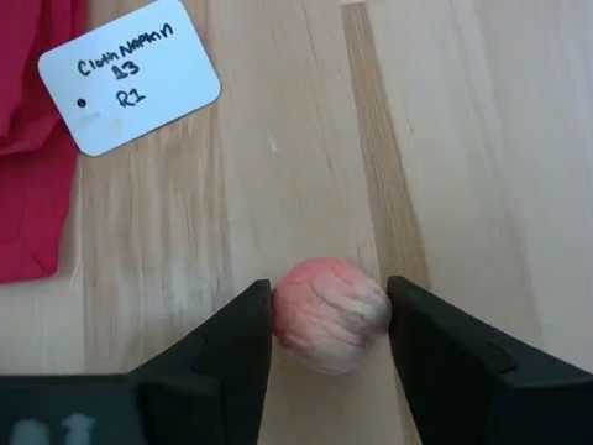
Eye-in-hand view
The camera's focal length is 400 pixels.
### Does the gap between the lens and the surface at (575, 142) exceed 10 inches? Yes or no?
no

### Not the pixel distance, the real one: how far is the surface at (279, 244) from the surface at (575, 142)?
Estimated: 4 inches.

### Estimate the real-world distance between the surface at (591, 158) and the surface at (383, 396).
I get 4 inches.

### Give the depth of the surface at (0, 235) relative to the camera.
Depth: 5 inches.

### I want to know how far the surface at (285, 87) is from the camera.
Maybe 5 inches.

